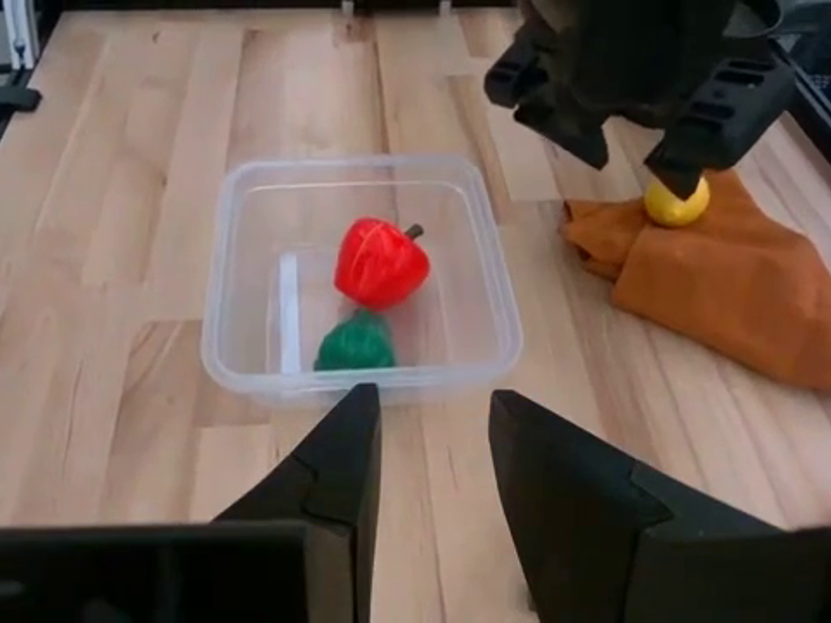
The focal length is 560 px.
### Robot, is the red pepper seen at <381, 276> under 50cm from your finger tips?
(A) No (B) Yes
B

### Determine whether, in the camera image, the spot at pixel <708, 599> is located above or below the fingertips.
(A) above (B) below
B

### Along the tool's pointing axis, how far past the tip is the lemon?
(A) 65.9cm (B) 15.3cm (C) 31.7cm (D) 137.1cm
C

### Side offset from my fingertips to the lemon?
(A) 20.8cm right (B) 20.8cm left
A

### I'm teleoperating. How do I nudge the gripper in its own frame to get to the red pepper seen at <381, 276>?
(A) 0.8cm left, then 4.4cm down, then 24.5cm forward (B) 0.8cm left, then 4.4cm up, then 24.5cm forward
A

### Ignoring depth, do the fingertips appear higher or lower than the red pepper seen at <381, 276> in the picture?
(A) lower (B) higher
A

